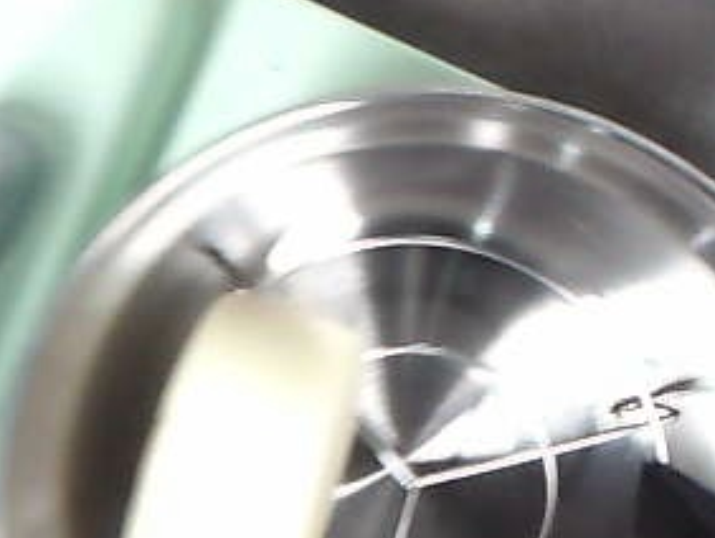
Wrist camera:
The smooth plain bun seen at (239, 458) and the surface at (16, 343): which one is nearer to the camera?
smooth plain bun seen at (239, 458)
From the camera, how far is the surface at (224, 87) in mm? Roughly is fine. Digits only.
270
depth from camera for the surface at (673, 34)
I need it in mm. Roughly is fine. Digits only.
335
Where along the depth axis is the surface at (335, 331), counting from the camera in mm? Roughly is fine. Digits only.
223
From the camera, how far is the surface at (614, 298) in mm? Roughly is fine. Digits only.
227
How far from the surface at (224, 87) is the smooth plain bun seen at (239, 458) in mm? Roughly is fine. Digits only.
99
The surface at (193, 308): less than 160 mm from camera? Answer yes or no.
No.
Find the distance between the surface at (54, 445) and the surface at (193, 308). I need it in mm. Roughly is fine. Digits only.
35
